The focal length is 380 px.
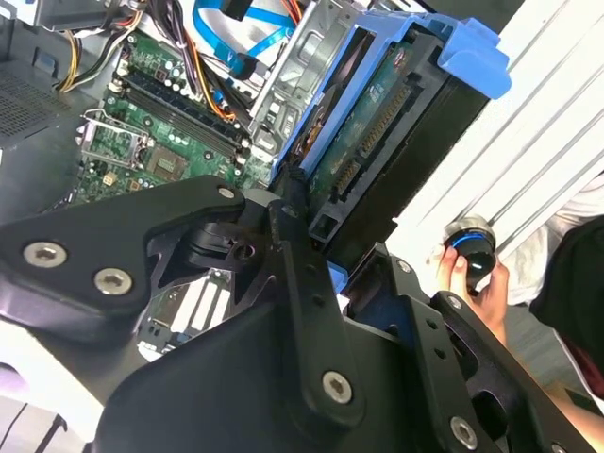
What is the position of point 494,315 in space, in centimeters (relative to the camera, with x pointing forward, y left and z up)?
(48.9, -25.6, -12.0)

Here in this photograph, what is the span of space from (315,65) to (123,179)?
267 millimetres

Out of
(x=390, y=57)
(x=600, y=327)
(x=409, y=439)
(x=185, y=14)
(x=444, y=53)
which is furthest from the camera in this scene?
(x=600, y=327)

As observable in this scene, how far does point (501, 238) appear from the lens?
494mm

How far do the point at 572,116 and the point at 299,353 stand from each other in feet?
1.565

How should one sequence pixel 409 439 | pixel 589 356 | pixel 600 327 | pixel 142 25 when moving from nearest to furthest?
1. pixel 409 439
2. pixel 142 25
3. pixel 600 327
4. pixel 589 356

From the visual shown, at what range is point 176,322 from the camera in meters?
0.444

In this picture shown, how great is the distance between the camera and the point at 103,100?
1.354 feet

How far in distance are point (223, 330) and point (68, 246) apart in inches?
1.27

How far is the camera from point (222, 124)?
1.344ft

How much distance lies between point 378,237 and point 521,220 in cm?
43.6

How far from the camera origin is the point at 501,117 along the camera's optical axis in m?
0.414

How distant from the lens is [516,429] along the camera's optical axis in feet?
0.276

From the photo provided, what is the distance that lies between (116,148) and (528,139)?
18.74 inches

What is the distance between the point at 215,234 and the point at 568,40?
44.0 cm

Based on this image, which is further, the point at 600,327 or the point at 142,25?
the point at 600,327

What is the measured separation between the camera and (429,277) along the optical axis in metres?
0.499

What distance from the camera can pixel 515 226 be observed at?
483 millimetres

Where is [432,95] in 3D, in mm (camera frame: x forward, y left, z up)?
(103, -36, 36)

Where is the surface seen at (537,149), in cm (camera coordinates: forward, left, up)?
(43.0, -27.5, 8.7)

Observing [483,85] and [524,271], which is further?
[524,271]

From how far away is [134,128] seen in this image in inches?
16.43

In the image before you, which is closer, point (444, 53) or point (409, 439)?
point (409, 439)
